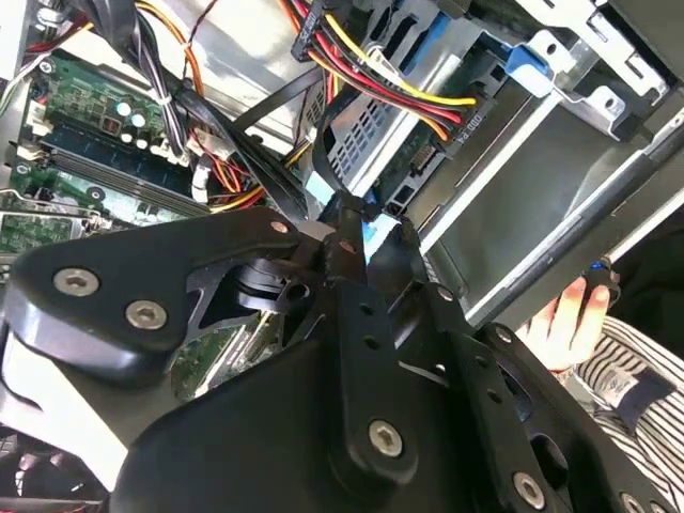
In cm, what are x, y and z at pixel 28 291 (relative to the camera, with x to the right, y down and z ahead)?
(-4.6, 0.5, 6.2)

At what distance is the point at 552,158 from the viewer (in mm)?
215

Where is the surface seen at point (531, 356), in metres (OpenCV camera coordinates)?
(0.051, 0.027, 0.113)

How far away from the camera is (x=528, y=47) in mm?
137

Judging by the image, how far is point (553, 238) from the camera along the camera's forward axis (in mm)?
181

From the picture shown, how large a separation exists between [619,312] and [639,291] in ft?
0.17

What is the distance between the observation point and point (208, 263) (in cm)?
8.7

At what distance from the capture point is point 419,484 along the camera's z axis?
0.07 m

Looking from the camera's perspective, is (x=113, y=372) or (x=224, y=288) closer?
(x=113, y=372)

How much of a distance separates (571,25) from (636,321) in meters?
0.76

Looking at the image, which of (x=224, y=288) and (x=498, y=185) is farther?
(x=498, y=185)

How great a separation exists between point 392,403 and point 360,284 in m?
0.03

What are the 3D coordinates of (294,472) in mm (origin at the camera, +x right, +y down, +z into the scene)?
(-6, 31, 59)

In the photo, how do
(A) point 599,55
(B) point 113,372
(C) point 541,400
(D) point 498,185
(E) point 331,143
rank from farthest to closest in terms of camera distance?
(D) point 498,185
(E) point 331,143
(A) point 599,55
(C) point 541,400
(B) point 113,372

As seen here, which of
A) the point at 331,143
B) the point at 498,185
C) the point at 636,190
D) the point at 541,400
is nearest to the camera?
the point at 541,400

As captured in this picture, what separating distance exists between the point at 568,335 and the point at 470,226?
230 millimetres

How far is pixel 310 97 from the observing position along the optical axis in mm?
260

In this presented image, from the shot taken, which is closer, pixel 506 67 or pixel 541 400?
pixel 541 400

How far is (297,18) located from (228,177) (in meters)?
0.12

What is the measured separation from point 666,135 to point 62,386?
199mm

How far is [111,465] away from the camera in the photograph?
0.199ft

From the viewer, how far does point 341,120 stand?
0.717 ft

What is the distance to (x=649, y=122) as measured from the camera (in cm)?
15.0
